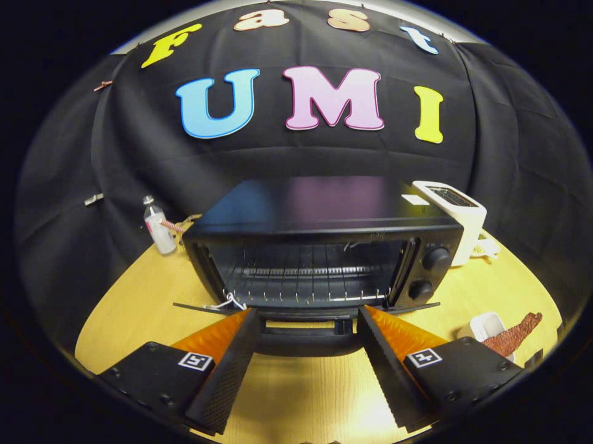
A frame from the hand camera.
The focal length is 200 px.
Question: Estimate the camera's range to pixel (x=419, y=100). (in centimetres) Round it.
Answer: approximately 56cm

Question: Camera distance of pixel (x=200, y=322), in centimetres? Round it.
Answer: approximately 27cm

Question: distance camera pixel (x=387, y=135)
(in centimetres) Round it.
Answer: approximately 64cm

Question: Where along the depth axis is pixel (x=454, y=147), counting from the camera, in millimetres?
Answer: approximately 651mm

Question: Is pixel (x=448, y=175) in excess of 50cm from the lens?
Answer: yes

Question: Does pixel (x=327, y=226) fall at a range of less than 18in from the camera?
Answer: yes

